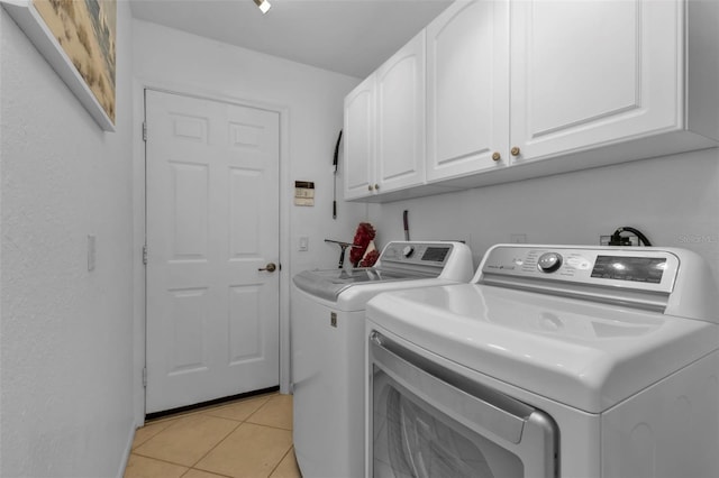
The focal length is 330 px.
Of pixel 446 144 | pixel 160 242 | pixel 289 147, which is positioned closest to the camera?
pixel 446 144

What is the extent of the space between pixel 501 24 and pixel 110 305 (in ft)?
6.10

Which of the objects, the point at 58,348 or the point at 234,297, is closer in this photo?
the point at 58,348

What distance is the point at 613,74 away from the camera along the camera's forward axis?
919mm

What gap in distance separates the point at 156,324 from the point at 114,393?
799mm

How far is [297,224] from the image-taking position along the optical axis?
8.49ft

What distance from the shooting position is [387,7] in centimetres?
196

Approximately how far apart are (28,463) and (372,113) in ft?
6.44

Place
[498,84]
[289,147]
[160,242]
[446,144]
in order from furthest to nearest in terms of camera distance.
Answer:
[289,147], [160,242], [446,144], [498,84]

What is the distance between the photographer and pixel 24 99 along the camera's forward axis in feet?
2.07

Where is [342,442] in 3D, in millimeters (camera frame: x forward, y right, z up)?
(1150, -60, -701)

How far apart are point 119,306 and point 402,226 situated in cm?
168

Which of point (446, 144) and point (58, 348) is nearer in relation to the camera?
point (58, 348)

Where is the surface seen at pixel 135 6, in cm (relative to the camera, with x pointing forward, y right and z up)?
(197, -132, 137)

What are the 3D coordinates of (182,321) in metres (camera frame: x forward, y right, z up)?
(2.23, -1.18, -0.55)

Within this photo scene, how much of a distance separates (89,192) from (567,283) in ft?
4.97

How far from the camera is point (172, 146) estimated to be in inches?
87.0

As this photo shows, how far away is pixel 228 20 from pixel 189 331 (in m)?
2.02

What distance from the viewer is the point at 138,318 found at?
2.08 metres

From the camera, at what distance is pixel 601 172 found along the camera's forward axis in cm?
124

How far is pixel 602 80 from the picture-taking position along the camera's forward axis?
0.94 meters

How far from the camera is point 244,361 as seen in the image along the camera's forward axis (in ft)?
7.90
